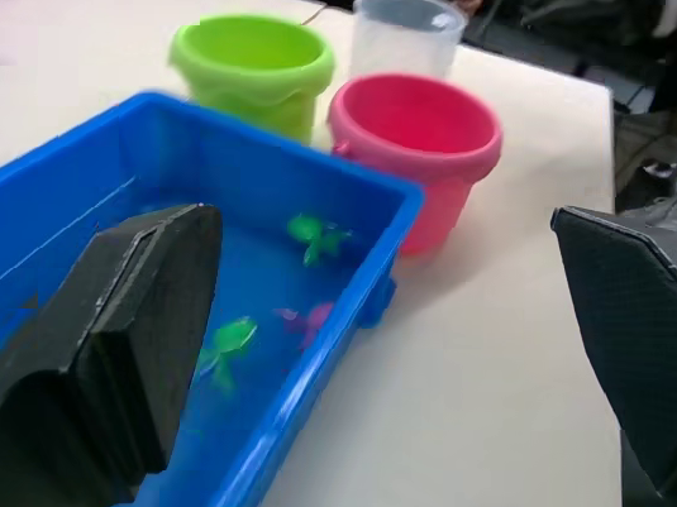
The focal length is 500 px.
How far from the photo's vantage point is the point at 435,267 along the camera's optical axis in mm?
345

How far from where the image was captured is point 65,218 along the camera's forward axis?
0.915 feet

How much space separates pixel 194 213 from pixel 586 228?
69 mm

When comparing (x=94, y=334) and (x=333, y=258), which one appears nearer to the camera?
(x=94, y=334)

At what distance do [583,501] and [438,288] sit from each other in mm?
146

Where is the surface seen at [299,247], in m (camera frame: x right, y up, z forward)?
(-0.026, 0.004, 0.327)

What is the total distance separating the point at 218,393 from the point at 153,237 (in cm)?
18.2

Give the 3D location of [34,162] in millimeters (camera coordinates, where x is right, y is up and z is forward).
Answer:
(-153, 46, 254)

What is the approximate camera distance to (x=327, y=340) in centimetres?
20.0

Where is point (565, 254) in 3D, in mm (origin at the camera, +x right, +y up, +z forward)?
(44, 0, 95)

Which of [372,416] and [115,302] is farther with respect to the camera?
[372,416]

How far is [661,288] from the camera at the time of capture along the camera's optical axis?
65 mm

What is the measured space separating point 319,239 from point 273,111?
96mm

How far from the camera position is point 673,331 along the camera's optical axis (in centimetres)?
6.3

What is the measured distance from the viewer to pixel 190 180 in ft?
1.102

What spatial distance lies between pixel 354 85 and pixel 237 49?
12.0cm

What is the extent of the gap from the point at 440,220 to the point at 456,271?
0.044m

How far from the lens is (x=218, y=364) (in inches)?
9.87

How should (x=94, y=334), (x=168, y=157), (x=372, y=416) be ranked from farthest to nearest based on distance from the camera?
(x=168, y=157) → (x=372, y=416) → (x=94, y=334)

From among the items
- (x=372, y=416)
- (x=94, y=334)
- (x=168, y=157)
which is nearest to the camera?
(x=94, y=334)

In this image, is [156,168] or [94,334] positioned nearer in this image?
[94,334]

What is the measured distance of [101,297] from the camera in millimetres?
62

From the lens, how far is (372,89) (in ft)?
1.139
